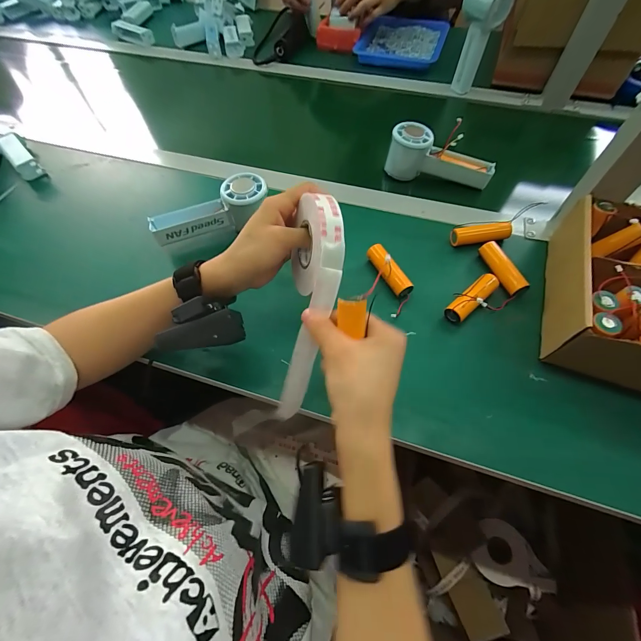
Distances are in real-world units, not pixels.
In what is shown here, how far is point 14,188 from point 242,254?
0.478 metres

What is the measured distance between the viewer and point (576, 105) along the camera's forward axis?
0.574 m

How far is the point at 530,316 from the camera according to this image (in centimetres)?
35.2

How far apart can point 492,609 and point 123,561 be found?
69.7 centimetres

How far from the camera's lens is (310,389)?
31.0 cm

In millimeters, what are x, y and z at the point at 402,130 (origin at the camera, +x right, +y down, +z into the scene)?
(114, -262, 439)

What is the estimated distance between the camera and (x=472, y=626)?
0.555 m

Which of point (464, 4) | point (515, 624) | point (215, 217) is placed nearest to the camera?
point (215, 217)

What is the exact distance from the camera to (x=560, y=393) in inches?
12.39

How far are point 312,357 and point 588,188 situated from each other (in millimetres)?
354

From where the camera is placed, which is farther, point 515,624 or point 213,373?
point 515,624

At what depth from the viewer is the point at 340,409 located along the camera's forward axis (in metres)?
0.218

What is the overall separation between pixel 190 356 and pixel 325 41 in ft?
2.471

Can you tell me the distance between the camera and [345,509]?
0.692ft

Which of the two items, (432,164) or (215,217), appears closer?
(215,217)

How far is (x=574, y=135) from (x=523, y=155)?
88 millimetres

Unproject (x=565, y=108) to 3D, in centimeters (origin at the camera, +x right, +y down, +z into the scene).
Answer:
(44.3, -38.3, 57.4)

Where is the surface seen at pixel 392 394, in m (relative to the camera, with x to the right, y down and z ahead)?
(0.049, 0.050, 0.214)

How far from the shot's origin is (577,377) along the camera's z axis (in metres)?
0.321

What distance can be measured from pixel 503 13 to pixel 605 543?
3.644ft

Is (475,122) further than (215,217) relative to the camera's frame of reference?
Yes

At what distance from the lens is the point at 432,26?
0.713 metres

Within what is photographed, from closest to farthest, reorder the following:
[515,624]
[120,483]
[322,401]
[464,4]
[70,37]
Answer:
[120,483] → [322,401] → [464,4] → [515,624] → [70,37]
